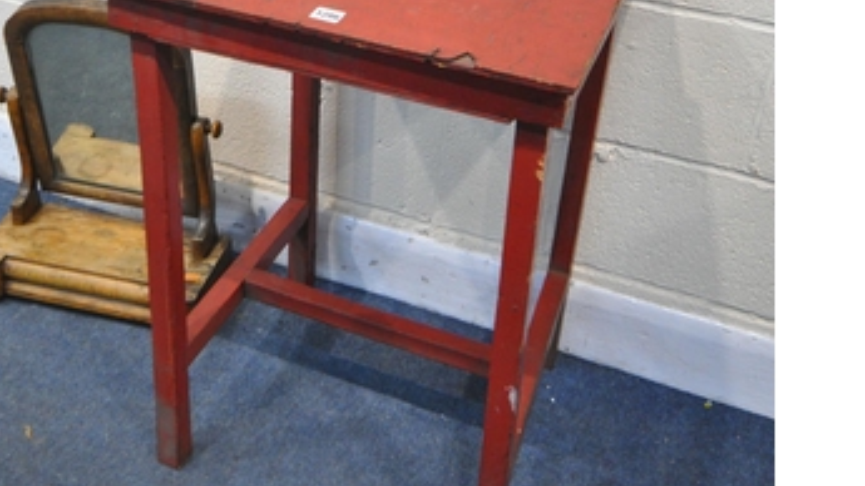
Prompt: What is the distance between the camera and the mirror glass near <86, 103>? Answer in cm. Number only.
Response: 221.8

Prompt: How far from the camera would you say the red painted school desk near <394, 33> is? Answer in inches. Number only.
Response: 61.2

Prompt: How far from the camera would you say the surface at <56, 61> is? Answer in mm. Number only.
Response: 2171

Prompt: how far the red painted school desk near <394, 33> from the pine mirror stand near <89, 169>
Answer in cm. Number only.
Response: 85.5

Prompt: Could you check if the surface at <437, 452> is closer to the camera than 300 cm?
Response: yep

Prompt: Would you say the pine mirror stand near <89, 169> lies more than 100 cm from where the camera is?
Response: yep

